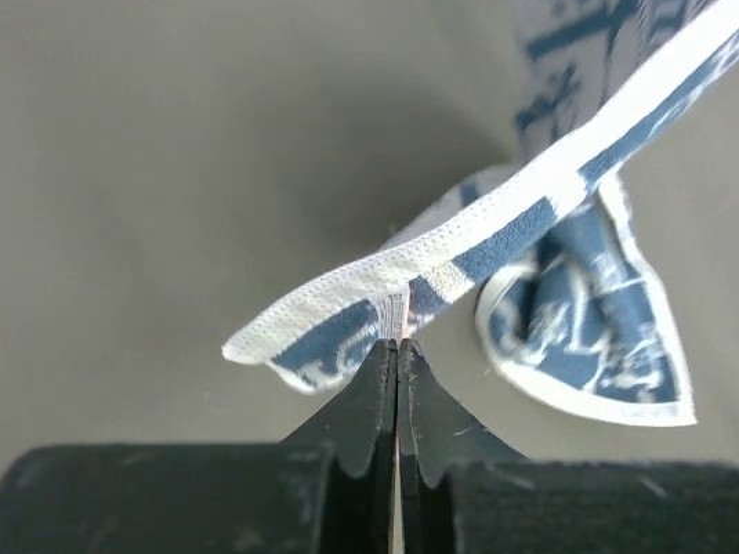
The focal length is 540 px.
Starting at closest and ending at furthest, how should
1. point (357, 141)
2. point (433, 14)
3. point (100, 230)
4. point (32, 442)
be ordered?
point (32, 442) < point (100, 230) < point (357, 141) < point (433, 14)

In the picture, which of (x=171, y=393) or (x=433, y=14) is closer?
(x=171, y=393)

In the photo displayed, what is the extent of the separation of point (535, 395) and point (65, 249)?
0.279m

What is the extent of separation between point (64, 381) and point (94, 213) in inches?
3.25

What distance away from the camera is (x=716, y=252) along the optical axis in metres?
0.449

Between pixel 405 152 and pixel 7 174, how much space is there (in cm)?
21.7

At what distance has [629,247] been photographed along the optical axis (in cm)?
32.7

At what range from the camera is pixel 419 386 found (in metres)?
0.108

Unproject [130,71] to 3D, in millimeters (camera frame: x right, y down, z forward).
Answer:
(-129, -111, 296)

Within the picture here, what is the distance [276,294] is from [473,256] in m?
0.174

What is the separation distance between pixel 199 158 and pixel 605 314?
0.255 metres

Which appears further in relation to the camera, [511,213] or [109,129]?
[109,129]

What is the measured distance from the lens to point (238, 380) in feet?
0.916

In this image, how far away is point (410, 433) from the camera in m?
0.084

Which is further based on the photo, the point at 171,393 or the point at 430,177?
the point at 430,177

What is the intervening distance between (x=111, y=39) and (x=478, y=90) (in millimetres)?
237

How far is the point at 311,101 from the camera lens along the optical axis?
0.334 metres

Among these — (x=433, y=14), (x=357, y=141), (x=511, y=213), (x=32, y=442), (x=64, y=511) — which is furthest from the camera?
(x=433, y=14)

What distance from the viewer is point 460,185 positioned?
0.349 metres

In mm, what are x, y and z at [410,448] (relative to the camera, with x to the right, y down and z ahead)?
(6, 25, 77)

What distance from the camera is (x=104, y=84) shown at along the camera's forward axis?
0.950 feet

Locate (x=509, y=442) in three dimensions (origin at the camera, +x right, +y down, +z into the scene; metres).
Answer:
(0.087, 0.103, 0.330)

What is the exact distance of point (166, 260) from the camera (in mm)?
280
